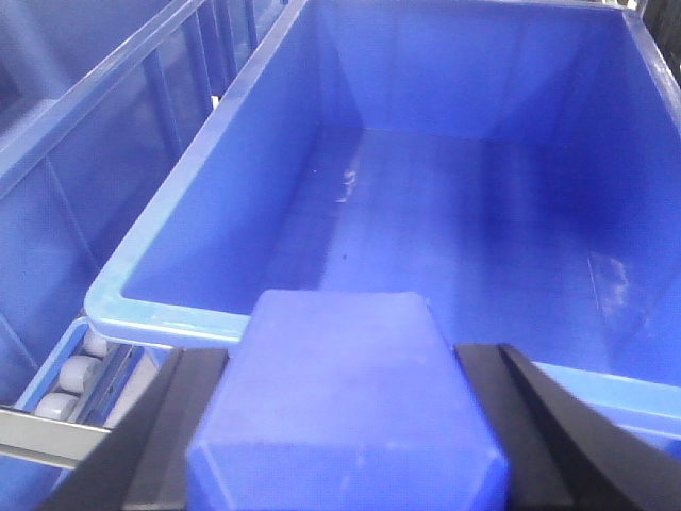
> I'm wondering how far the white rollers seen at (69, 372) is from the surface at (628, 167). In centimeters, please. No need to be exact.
50
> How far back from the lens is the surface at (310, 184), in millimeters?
598
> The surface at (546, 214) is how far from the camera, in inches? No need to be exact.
22
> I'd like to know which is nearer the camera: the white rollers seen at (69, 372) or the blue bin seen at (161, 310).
blue bin
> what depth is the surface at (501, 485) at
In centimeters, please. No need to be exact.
7
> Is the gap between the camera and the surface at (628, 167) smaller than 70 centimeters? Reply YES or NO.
YES
